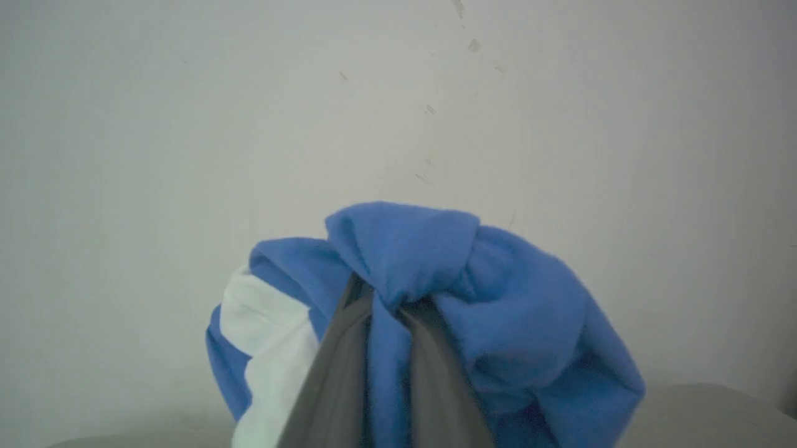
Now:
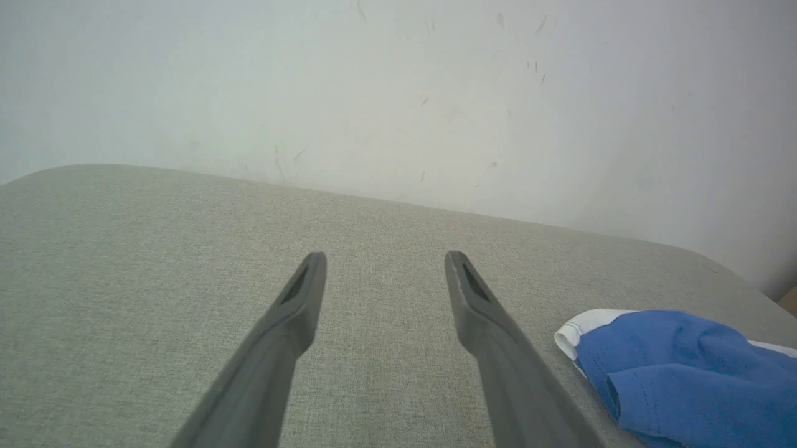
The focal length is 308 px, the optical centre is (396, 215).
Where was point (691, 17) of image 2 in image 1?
[698, 191]
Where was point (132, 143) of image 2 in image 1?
[151, 385]
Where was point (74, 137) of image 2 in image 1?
[91, 383]
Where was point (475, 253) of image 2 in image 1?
out of view
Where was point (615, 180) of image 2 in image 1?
[669, 346]
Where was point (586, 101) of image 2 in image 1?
[618, 281]
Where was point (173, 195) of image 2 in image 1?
out of view
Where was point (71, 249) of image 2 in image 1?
out of view
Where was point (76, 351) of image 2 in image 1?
out of view
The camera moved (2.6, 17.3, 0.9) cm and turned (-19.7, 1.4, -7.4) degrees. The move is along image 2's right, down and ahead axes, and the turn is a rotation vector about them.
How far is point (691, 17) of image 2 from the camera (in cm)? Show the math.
In image 1: (698, 191)
Lens distortion: too large to triangulate
Depth ≈ 44.4 cm
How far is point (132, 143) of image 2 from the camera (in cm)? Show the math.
In image 1: (151, 385)
Lens distortion: too large to triangulate
Depth ≈ 51.8 cm
